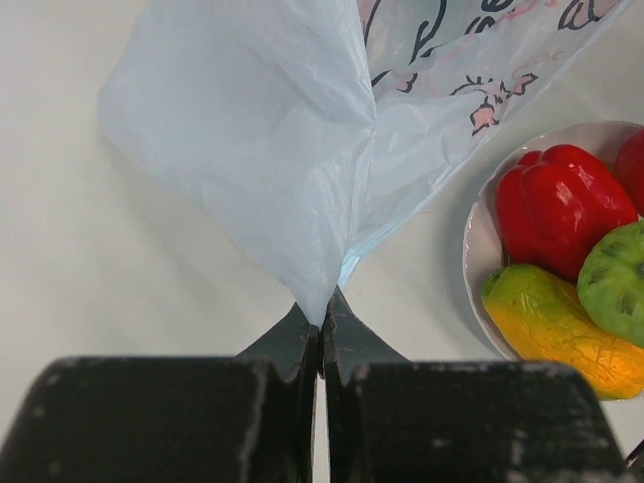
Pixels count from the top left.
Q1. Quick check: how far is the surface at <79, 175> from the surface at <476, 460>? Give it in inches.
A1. 16.1 inches

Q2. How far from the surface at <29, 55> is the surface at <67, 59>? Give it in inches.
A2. 1.5 inches

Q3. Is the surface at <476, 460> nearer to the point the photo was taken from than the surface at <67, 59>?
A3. yes

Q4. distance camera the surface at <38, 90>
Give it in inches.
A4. 14.3 inches

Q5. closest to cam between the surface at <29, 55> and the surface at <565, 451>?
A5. the surface at <565, 451>

